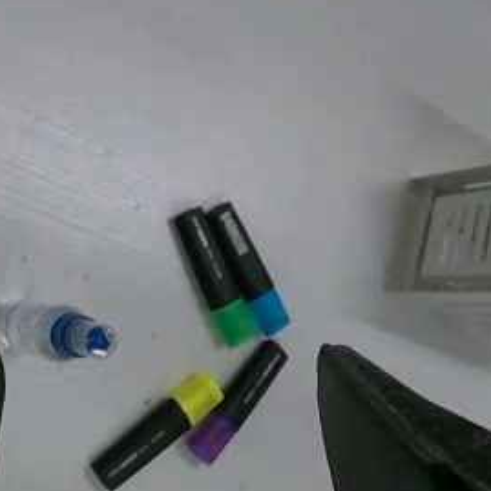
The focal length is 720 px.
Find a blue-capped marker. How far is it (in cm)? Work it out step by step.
Pixel: (247, 269)
Edge pixels: (216, 206), (278, 331)
Span in the image = √((278 - 216)² + (331 - 206)²) = 140 px
True span ≈ 10.5 cm
Distance = focal length · true span / span in the image = 720 · 10.5 / 140 = 54.0 cm
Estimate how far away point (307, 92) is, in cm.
57.7
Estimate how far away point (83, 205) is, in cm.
47.6
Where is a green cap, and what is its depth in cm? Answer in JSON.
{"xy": [236, 323], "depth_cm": 52.0}
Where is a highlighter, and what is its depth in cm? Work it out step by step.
Pixel: (194, 398)
Edge pixels: (101, 479), (214, 382)
Span in the image = √((214 - 101)² + (479 - 382)²) = 149 px
True span ≈ 10.4 cm
Distance = focal length · true span / span in the image = 720 · 10.4 / 149 = 50.3 cm
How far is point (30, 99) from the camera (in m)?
0.46
